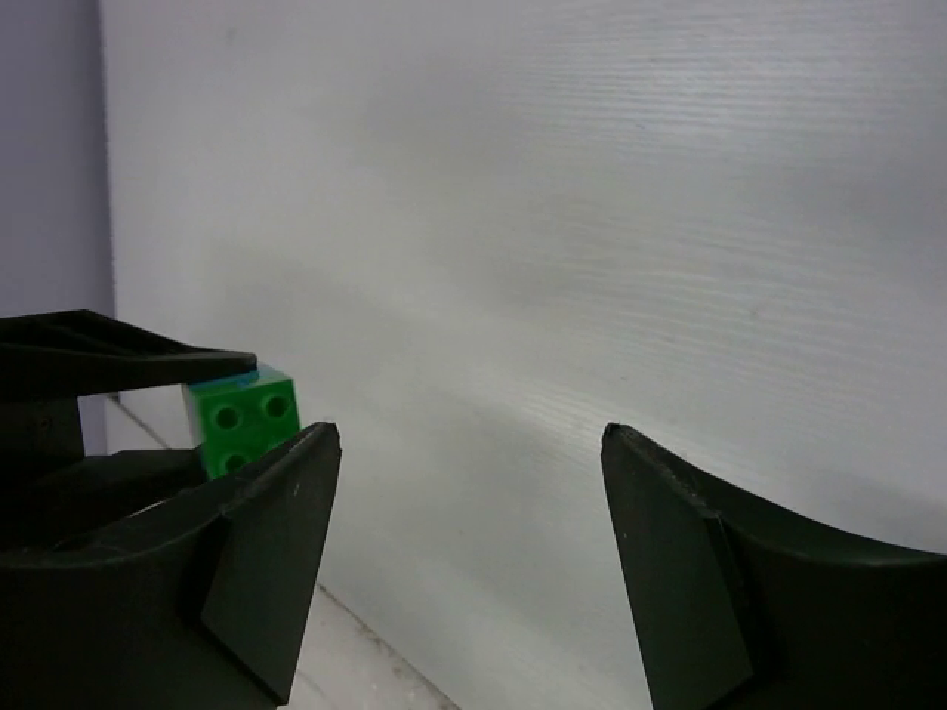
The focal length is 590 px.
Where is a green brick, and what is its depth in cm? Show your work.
Location: (244, 414)
Endpoints: (195, 433), (295, 406)
Apparent size = sqrt((295 - 195)^2 + (433 - 406)^2) = 104 px
Real size ≈ 3.2 cm
Distance = focal length * real size / apparent size = 590 * 3.2 / 104 = 18.2 cm
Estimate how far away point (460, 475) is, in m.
0.34
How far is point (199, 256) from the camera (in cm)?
53.1
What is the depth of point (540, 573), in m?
0.31
